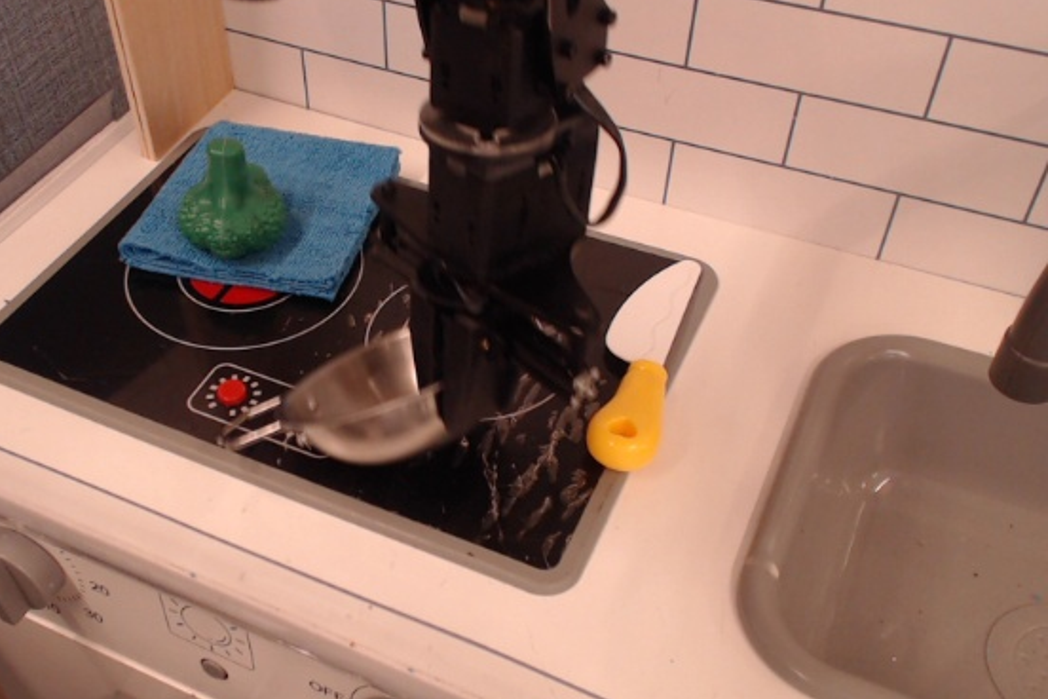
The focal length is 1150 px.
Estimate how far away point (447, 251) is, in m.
0.359
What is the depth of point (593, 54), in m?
0.330
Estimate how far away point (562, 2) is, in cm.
30.0
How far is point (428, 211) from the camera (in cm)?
37.7
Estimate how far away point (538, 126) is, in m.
0.329
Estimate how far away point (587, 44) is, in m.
0.324
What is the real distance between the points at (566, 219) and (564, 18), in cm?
7.4
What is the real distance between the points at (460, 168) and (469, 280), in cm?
5.1
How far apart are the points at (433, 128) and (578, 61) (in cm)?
4.4
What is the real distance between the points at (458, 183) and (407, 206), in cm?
4.1
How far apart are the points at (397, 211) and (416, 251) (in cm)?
1.7
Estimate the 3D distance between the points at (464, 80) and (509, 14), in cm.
2.3
